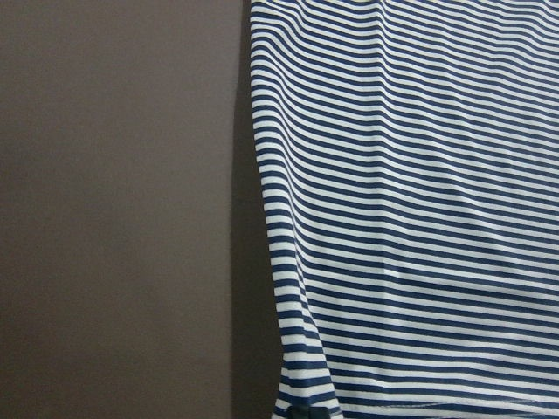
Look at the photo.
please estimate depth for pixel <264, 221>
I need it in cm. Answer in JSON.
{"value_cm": 20.8}

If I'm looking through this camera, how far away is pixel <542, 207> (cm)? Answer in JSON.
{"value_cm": 24.9}

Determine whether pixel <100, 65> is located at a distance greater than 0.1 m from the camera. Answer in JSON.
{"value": true}

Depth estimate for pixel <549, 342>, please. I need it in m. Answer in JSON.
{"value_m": 0.226}

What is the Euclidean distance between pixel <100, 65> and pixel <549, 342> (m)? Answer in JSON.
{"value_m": 0.286}

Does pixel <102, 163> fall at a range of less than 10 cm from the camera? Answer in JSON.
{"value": false}

